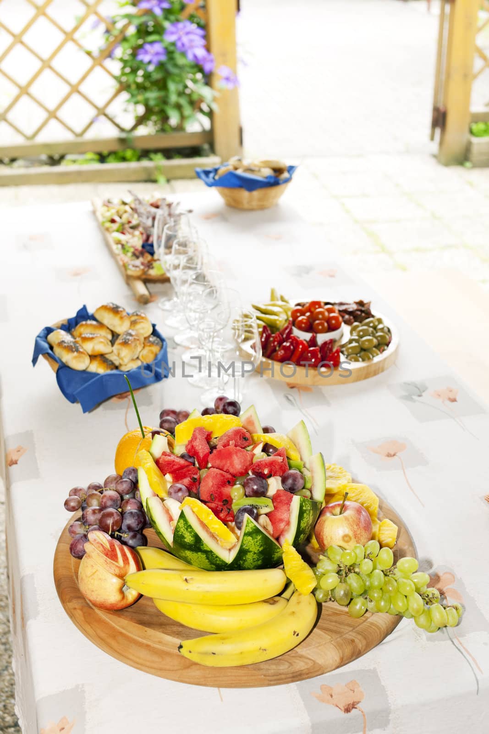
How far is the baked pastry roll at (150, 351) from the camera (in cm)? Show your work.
Edge pixels: (155, 336), (145, 363)
Real size ≈ 6.2 cm
Size in the image = √((155 - 145)² + (363 - 336)²) = 29 px
Focal length ≈ 760 px
Distance from the camera = focal length × real size / size in the image = 760 × 6.2 / 29 = 162.5 cm
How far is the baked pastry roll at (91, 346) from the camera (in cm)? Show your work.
Edge pixels: (76, 341), (110, 341)
Real size ≈ 7.0 cm
Size in the image = 110 - 76 = 34 px
Distance from the camera = focal length × real size / size in the image = 760 × 7.0 / 34 = 156.5 cm
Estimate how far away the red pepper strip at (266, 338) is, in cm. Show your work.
Edge pixels: (269, 328), (262, 354)
Real size ≈ 6.1 cm
Size in the image = √((269 - 262)² + (354 - 328)²) = 27 px
Distance from the camera = focal length × real size / size in the image = 760 × 6.1 / 27 = 171.7 cm
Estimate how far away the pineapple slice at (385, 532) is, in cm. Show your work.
Edge pixels: (385, 519), (385, 547)
Real size ≈ 4.2 cm
Size in the image = 547 - 519 = 28 px
Distance from the camera = focal length × real size / size in the image = 760 × 4.2 / 28 = 114.0 cm
